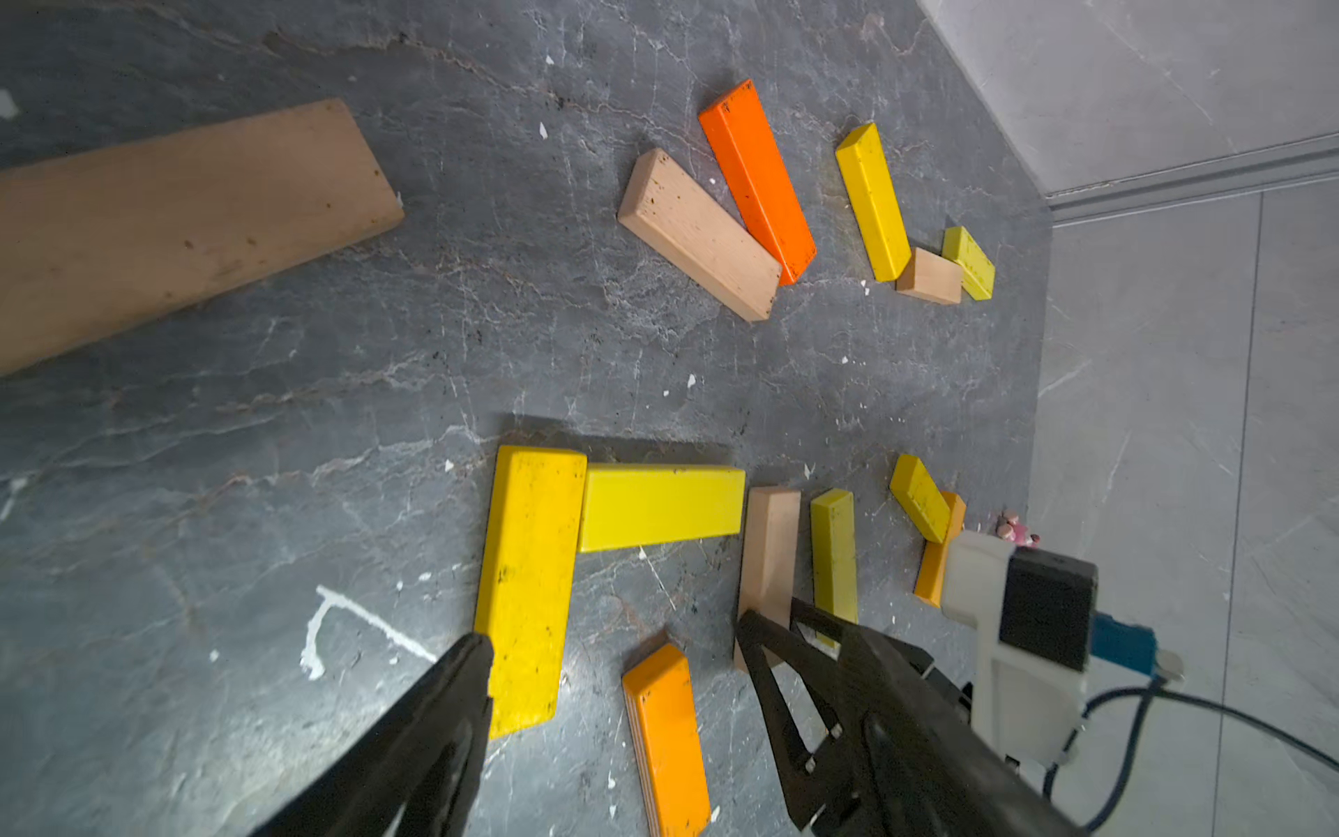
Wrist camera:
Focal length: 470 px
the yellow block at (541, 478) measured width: 3 centimetres.
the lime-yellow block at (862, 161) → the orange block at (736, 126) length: 11 centimetres.
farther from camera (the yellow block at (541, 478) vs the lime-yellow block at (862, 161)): The lime-yellow block.
